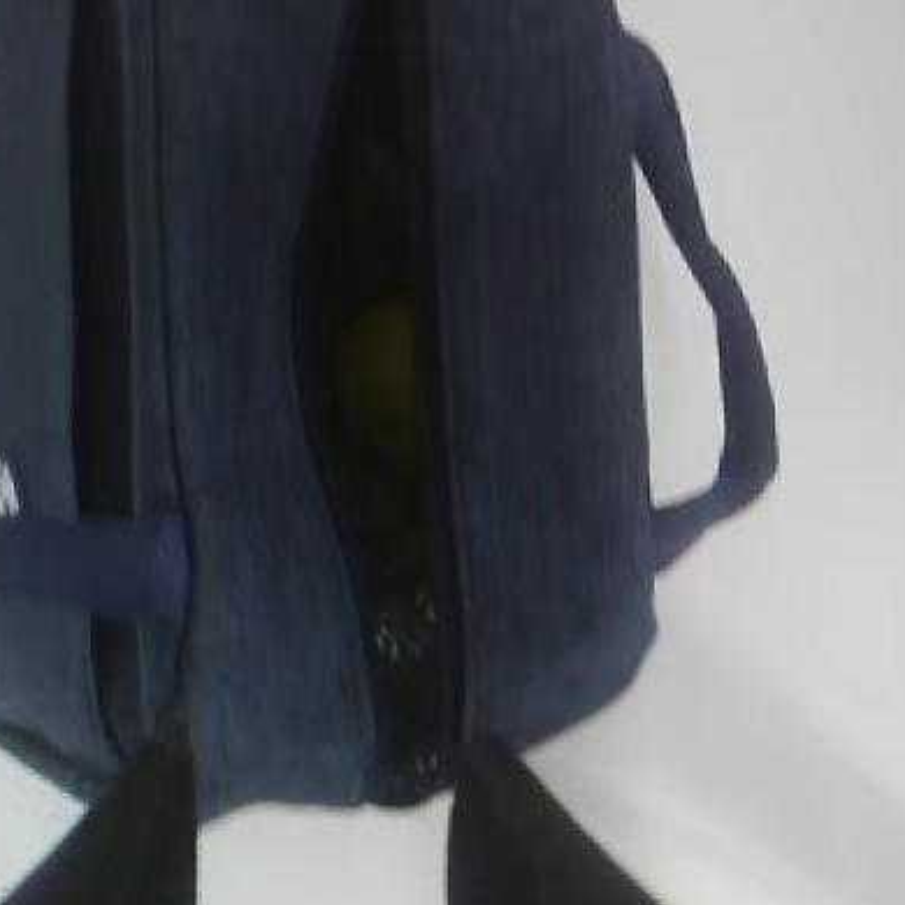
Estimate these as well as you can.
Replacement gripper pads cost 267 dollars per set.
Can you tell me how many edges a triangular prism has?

Nine edges

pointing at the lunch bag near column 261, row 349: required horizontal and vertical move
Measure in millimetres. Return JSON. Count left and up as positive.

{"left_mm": 12, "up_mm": 28}

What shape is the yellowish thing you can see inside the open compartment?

It looks rounded.

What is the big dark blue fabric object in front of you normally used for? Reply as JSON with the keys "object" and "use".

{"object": "bag", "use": "carrying and storing belongings"}

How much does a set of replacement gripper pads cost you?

267 dollars

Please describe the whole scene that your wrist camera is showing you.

A dark blue fabric item with a strap loop on its right side fills much of the view, set against a pale, plain background. It has a long opening down the middle, with something dim and yellowish inside. Your two dark gripper fingers reach in from the bottom edge.

